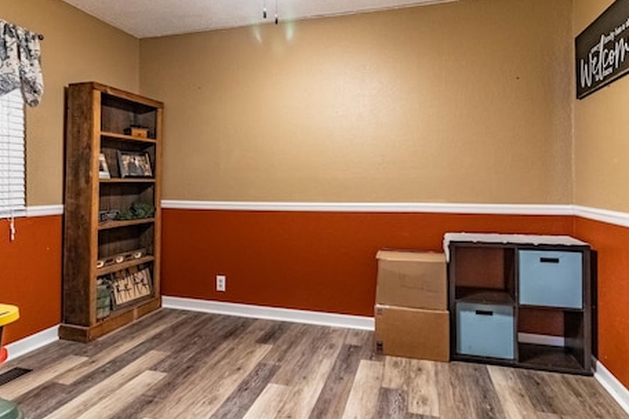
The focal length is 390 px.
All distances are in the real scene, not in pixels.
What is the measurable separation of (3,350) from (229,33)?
2.80m

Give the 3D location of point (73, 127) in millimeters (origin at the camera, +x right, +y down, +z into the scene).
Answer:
(-1734, -594, 2744)

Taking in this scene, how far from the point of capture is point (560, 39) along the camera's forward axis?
2.70 metres

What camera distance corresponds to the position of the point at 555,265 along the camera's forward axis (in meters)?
2.43

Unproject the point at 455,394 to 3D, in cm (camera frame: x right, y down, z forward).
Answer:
(75, 98, 219)

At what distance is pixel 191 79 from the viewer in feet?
11.1

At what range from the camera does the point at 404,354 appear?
8.58 ft

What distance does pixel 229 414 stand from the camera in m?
1.97

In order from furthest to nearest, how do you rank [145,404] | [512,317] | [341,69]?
[341,69] > [512,317] > [145,404]

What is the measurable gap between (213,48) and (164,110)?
71cm

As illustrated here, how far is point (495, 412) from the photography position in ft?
6.63

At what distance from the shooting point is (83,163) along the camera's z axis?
273cm

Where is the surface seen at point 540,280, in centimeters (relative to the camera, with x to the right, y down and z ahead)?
(135, 42, 245)

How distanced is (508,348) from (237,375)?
1.65 metres

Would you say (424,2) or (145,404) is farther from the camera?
(424,2)

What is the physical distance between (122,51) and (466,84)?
286cm

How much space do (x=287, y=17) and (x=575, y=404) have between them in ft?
10.2

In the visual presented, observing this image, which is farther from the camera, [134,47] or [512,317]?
[134,47]

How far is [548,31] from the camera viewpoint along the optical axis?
2708 mm

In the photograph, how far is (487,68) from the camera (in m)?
2.80

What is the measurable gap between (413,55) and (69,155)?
2.62 meters

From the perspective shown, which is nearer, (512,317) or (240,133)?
(512,317)

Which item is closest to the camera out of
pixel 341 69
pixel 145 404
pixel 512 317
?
pixel 145 404
